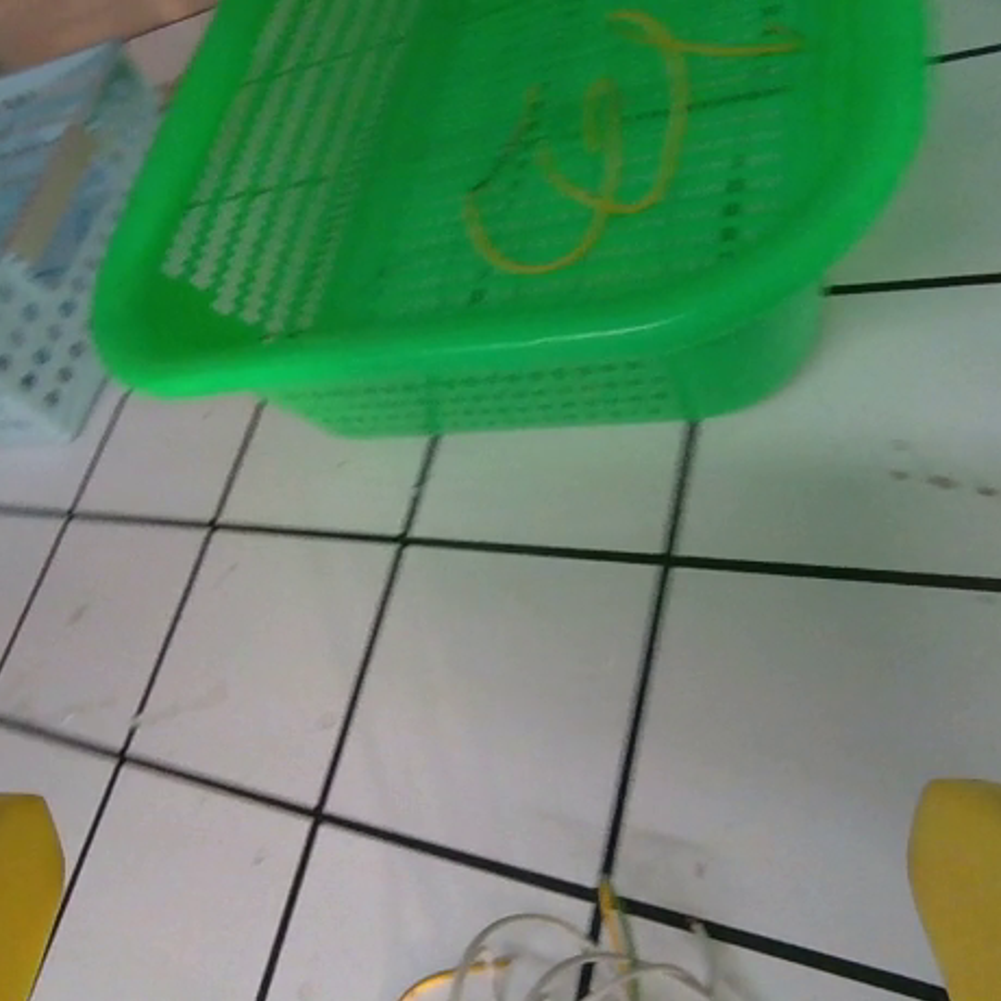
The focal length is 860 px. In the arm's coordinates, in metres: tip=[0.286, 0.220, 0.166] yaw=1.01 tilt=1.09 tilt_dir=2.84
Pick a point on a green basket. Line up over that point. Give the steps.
Green basket: pixel (294, 260)
Spot straight below the gripper: (757, 957)
Gap right in the image ≈ -0.134 m
Gap up in the image ≈ 0.271 m
Image right, in the arm's axes = (cos(yaw), sin(yaw)) = (cos(1.01), sin(1.01)) = (0.532, 0.847)
Image up, in the arm's axes = (-sin(yaw), cos(yaw)) = (-0.847, 0.532)
Move = gap right * image right + gap up * image up = -0.134 * (0.532, 0.847) + 0.271 * (-0.847, 0.532) = (-0.301, 0.031) m
New position = tip + move = (0.286, 0.220) + (-0.301, 0.031) = (-0.015, 0.251) m
Length of the move = sqrt((-0.301)^2 + 0.031^2) = 0.303 m
Lined up already (within 0.02 m)? 0.303 >= 0.02, so no
